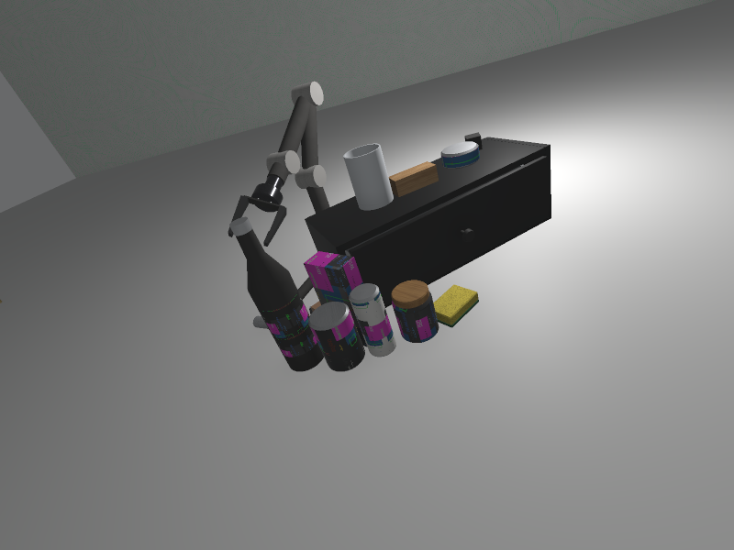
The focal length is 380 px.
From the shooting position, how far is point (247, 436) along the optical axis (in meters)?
0.620

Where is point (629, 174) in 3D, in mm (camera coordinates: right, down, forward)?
(685, -262, 984)

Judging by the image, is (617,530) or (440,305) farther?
(440,305)

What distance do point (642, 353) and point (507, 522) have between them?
1.045 ft

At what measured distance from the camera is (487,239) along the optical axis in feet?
2.739

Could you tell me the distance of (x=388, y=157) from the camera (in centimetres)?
171.9

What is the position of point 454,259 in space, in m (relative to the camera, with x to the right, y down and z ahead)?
(0.190, -0.033, 0.816)

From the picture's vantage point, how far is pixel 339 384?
65.8cm

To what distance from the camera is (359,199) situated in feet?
2.612

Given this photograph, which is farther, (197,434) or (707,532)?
(197,434)

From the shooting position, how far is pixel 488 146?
923mm

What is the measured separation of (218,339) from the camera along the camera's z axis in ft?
2.877

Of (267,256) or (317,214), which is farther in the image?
(317,214)

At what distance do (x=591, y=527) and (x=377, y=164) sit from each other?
0.638 metres

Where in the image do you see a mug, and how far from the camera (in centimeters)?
[369, 176], 75.4 centimeters

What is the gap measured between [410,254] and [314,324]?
250mm

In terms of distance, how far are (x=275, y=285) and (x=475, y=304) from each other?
37.9cm

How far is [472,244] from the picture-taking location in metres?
0.820

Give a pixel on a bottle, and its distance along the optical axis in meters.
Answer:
(278, 301), 0.626 meters

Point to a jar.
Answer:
[415,311]

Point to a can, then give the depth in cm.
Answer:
(372, 319), 63.4 cm
